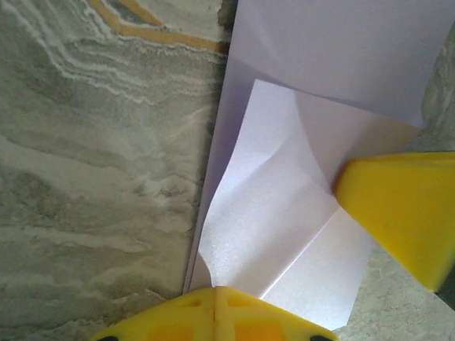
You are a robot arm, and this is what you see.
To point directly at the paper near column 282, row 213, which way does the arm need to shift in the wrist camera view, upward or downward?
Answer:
up
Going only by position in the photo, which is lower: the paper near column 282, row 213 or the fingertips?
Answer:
the fingertips
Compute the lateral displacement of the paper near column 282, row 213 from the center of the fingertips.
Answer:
right 2.2cm
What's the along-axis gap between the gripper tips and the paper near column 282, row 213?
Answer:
~1.4cm
